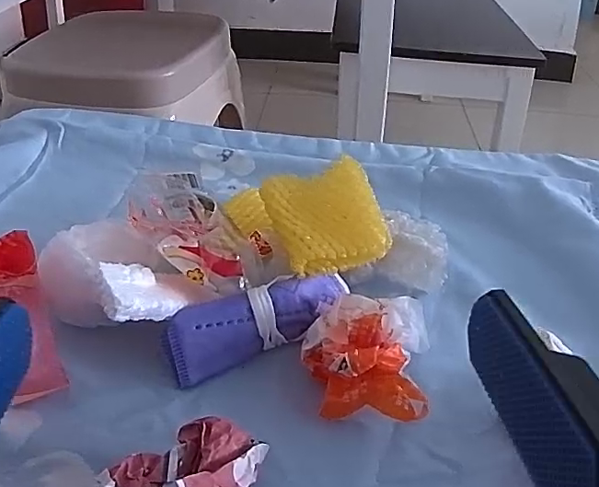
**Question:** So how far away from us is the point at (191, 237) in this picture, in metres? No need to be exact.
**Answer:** 0.28 metres.

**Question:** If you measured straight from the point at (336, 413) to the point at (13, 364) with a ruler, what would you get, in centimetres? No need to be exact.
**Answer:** 18 centimetres.

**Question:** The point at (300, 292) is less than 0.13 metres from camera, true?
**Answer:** No.

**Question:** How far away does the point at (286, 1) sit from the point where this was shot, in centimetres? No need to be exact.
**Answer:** 181 centimetres.

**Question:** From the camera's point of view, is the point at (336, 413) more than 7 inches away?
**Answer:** Yes.

